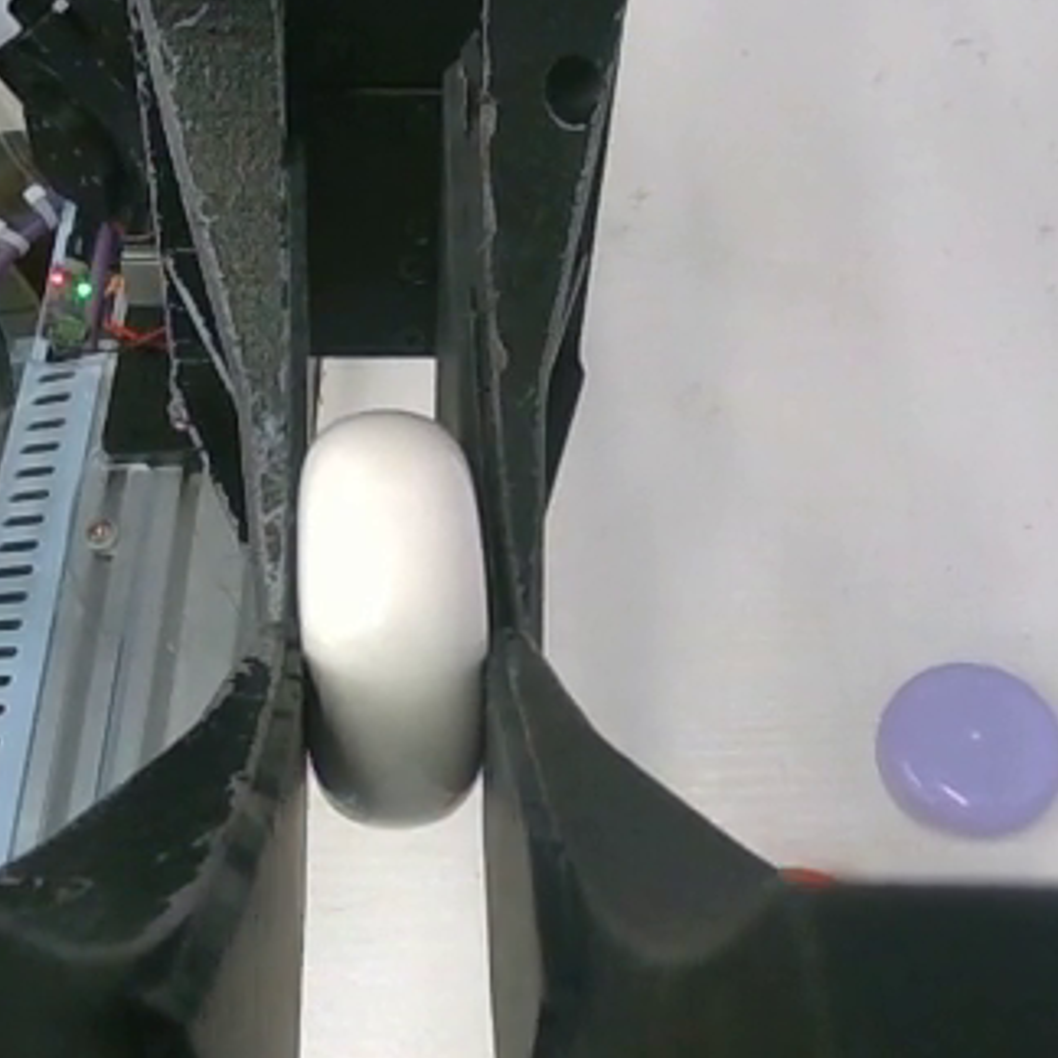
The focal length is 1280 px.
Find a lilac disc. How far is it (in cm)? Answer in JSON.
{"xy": [968, 739], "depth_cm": 35.1}
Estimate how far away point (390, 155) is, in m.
0.20
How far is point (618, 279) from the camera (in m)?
0.48
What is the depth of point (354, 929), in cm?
38.2
